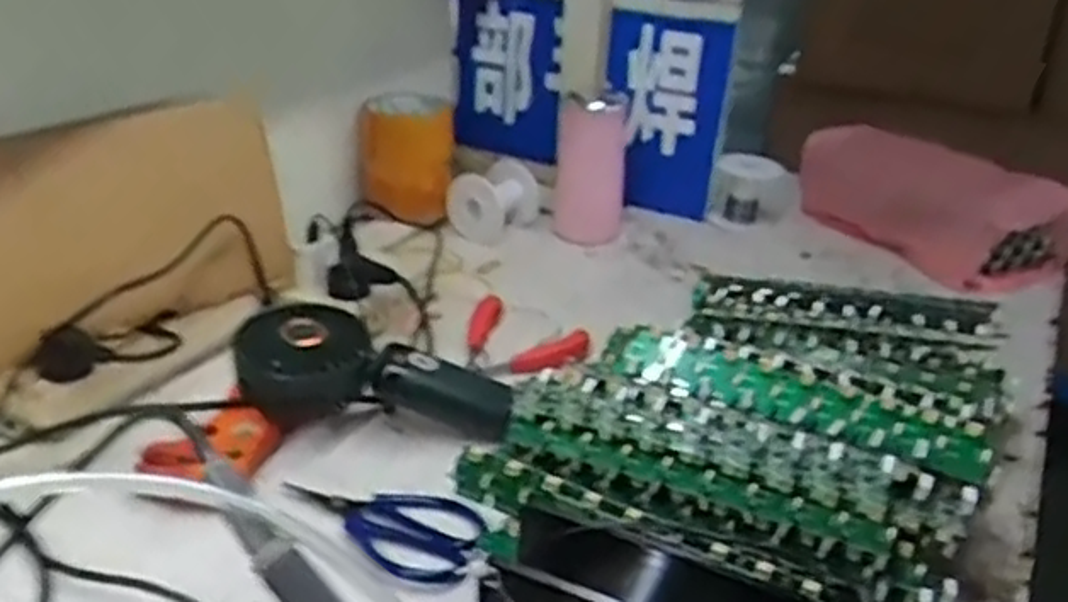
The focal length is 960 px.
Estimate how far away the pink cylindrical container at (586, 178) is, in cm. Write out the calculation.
Endpoints: (598, 94), (588, 246)
Real span ≈ 14.6 cm
Span in the image = sqrt((598 - 588)^2 + (246 - 94)^2) = 152 px
Distance = focal length * real span / span in the image = 960 * 14.6 / 152 = 92.2 cm
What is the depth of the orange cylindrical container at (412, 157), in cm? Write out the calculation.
Endpoints: (406, 91), (406, 220)
Real span ≈ 12.3 cm
Span in the image = 220 - 91 = 129 px
Distance = focal length * real span / span in the image = 960 * 12.3 / 129 = 91.5 cm
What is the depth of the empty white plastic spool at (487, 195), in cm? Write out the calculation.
Endpoints: (450, 223), (533, 175)
Real span ≈ 9.4 cm
Span in the image = sqrt((533 - 450)^2 + (223 - 175)^2) = 96 px
Distance = focal length * real span / span in the image = 960 * 9.4 / 96 = 94.0 cm
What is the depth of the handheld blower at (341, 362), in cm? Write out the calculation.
Endpoints: (234, 367), (509, 386)
Real span ≈ 18.2 cm
Span in the image = sqrt((509 - 234)^2 + (386 - 367)^2) = 276 px
Distance = focal length * real span / span in the image = 960 * 18.2 / 276 = 63.3 cm
